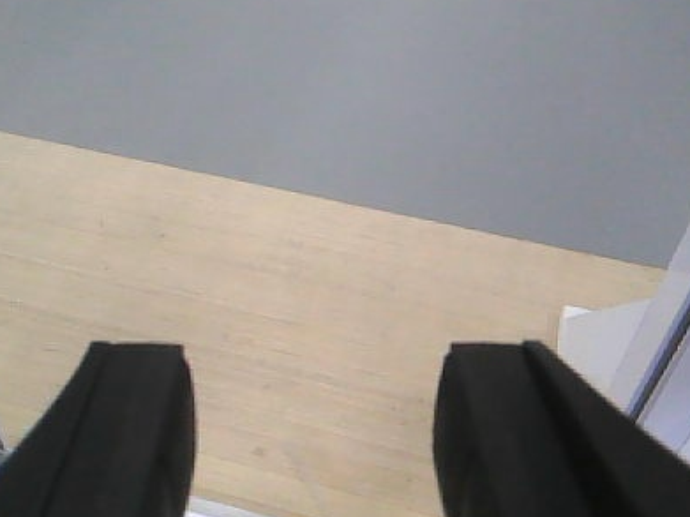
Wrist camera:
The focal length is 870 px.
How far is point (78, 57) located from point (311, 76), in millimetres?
approx. 440 mm
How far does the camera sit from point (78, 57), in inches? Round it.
approx. 63 in
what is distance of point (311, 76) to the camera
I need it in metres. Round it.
approx. 1.62 m
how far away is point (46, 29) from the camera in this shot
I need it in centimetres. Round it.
approx. 165 cm
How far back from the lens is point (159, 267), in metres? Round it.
approx. 1.30 m
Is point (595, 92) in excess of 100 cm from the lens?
yes
